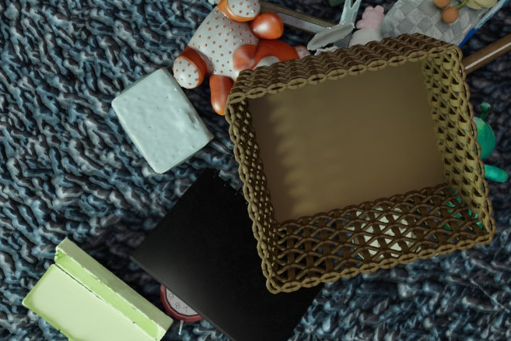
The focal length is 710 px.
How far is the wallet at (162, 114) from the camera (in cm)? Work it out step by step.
Edge pixels: (134, 82), (187, 159)
Actual size: about 13.1 cm
Size in the image = sqrt((187 - 134)^2 + (159 - 82)^2) = 93 px
Depth = focal length * actual size / size in the image = 710 * 13.1 / 93 = 100.0 cm
